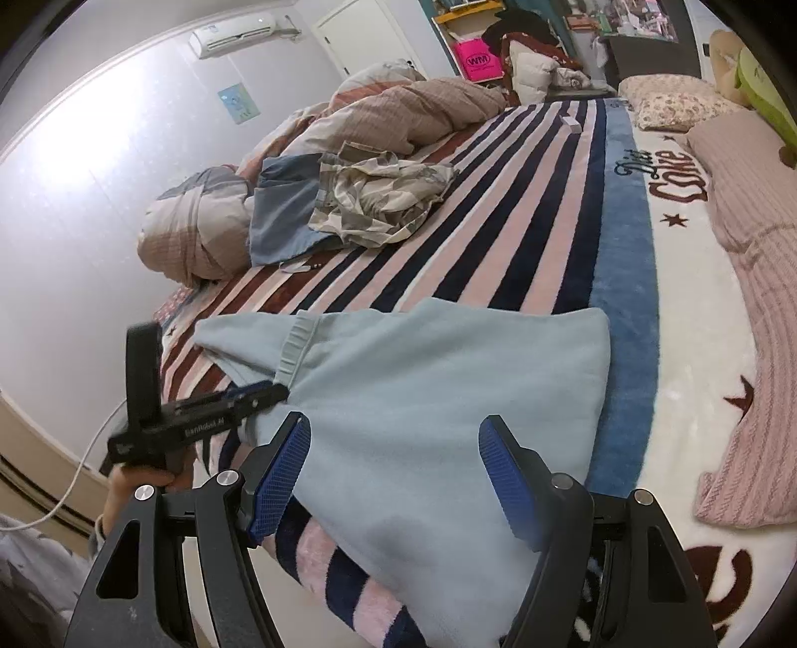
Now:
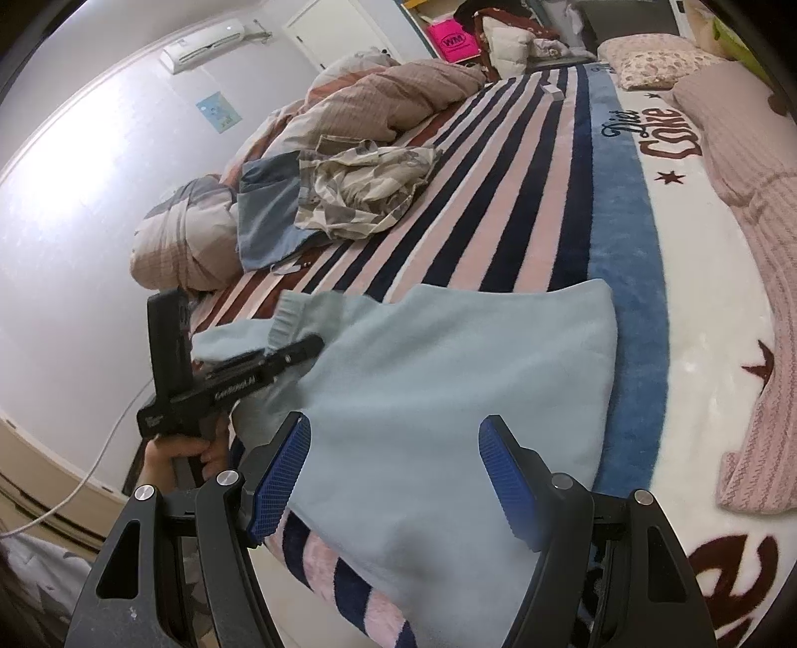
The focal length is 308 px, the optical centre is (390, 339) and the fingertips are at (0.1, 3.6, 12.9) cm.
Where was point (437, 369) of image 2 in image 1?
[444, 378]
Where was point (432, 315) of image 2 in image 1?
[439, 328]
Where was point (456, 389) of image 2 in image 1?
[460, 397]
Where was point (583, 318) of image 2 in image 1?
[579, 342]
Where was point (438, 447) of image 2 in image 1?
[440, 450]
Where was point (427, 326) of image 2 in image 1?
[433, 338]
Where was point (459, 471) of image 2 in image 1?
[458, 474]
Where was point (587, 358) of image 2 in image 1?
[581, 378]
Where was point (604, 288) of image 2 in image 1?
[602, 316]
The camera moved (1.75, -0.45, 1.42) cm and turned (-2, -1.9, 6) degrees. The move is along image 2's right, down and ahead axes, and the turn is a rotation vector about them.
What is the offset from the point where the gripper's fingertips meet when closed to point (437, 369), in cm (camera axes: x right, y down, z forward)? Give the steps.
Match in image 1: (444, 378)
Lens distortion: small
Without the rotation = (444, 378) rotated by (2, 1.9, -6) degrees = (458, 361)
Parallax in x = 458 − 437 = 21 px
Pixels from centre = 458 − 390 = 68 px
Depth = (focal length × move right − pixels from centre × move ahead) ÷ parallax = (308 × 1.75 − 68 × 1.42) ÷ 21 = (539 − 96.56) ÷ 21 = 442.44 ÷ 21 = 21.1 cm
Right of the camera = (x − centre x) × depth ÷ focal length = (437 − 390) × 21.1 ÷ 308 = 3.2 cm
Down from the camera = (y − centre y) × depth ÷ focal length = (369 − 339) × 21.1 ÷ 308 = 2.1 cm
Offset = (right, down, depth) − fingertips = (3.2, 2.1, 21.1) − (0.1, 3.6, 12.9) = (3.1, -1.5, 8.2) cm
Is that point where the fingertips would close? no
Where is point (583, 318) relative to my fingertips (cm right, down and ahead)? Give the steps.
Match in image 1: (579, 342)
Lens distortion: too large to triangulate
Depth ≈ 17.3 cm
Right of the camera ≈ 12.6 cm
Down from the camera ≈ -1.4 cm
Offset = (right, down, depth) − fingertips = (12.6, -1.4, 17.3) − (0.1, 3.6, 12.9) = (12.5, -5.0, 4.4) cm
Is that point where the fingertips would close? no
